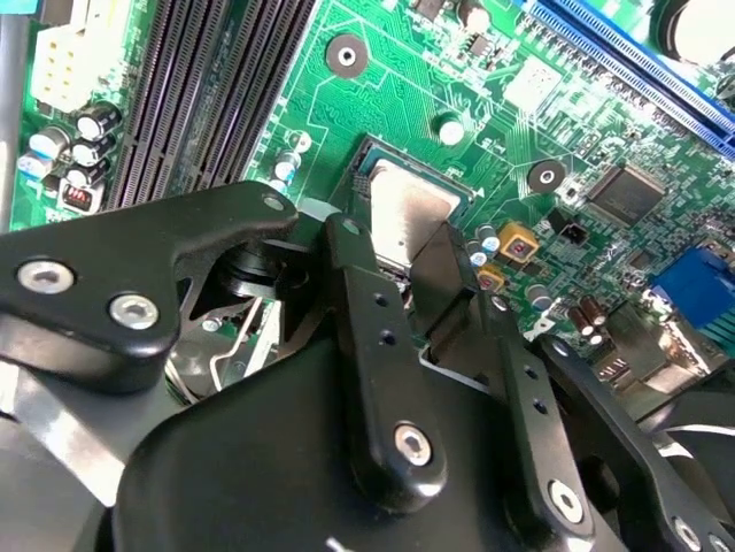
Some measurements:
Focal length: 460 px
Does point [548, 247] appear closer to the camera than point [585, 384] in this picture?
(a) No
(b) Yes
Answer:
(a)
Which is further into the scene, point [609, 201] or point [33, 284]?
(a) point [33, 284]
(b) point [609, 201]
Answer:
(b)
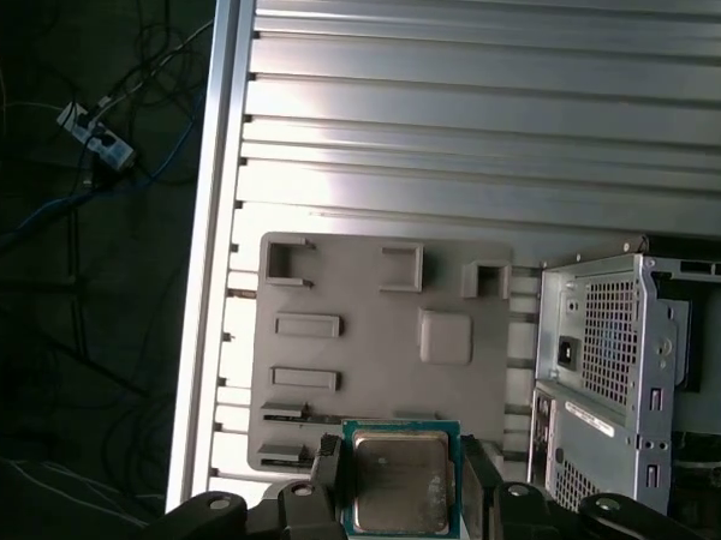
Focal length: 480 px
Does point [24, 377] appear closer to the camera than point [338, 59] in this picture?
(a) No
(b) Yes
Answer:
(a)
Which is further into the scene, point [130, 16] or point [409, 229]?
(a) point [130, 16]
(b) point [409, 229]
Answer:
(a)
